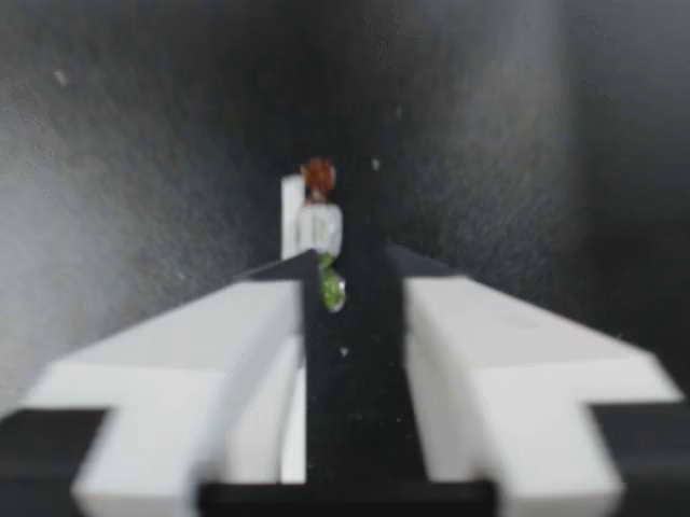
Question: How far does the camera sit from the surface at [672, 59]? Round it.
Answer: About 0.31 meters

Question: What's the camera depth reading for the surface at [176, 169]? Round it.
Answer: About 0.29 meters

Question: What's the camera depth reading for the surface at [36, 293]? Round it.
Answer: About 0.28 meters

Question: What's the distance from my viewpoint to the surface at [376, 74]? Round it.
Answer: About 0.31 meters

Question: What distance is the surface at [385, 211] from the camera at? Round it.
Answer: About 0.29 meters

